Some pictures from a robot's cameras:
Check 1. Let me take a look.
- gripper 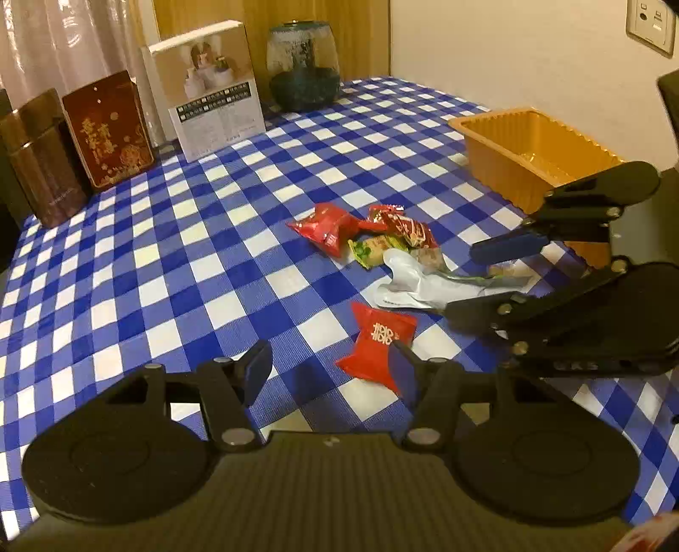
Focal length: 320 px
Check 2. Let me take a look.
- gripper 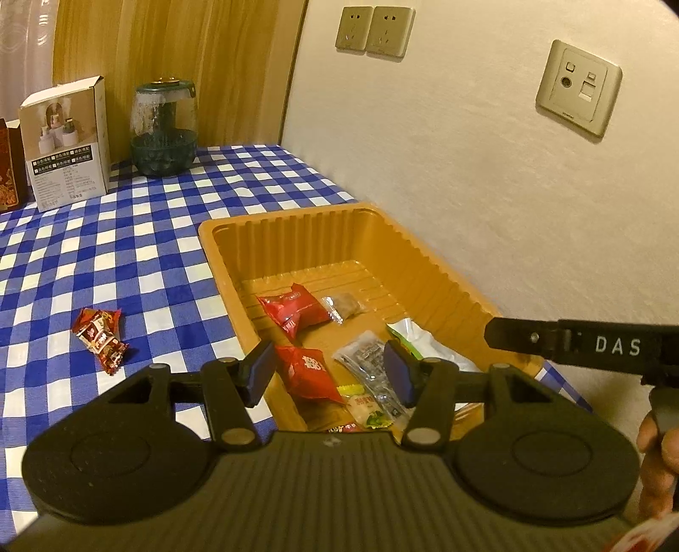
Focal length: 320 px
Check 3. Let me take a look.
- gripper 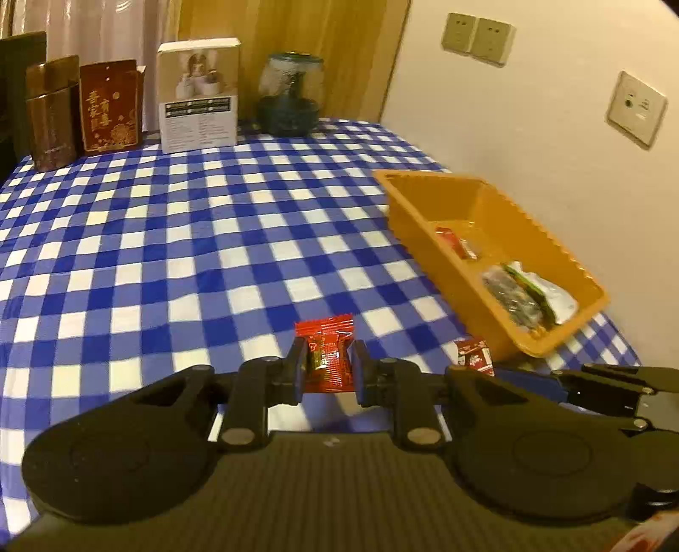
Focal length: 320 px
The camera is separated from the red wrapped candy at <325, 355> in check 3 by 150 millimeters.
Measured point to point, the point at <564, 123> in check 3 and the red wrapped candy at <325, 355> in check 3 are 498 millimeters apart.
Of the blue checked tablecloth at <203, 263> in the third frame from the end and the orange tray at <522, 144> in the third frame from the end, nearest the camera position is the blue checked tablecloth.
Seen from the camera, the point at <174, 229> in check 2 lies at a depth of 375 millimeters.
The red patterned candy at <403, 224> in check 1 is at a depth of 249 millimeters.
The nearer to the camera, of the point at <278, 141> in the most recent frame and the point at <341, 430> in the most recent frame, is the point at <341, 430> in the most recent frame.
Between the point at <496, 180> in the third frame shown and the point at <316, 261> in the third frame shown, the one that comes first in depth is the point at <316, 261> in the third frame shown.
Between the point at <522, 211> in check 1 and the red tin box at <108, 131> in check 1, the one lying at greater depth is the red tin box at <108, 131> in check 1.
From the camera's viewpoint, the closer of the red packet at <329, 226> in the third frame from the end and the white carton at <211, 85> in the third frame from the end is the red packet.
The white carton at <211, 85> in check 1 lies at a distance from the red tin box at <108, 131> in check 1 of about 165 millimeters.
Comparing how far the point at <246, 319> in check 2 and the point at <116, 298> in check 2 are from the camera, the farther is the point at <116, 298> in check 2.
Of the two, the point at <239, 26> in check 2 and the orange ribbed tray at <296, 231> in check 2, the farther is the point at <239, 26> in check 2.
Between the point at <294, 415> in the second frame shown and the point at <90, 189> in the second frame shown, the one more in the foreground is the point at <294, 415> in the second frame shown.
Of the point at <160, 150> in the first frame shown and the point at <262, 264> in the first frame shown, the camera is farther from the point at <160, 150> in the first frame shown.
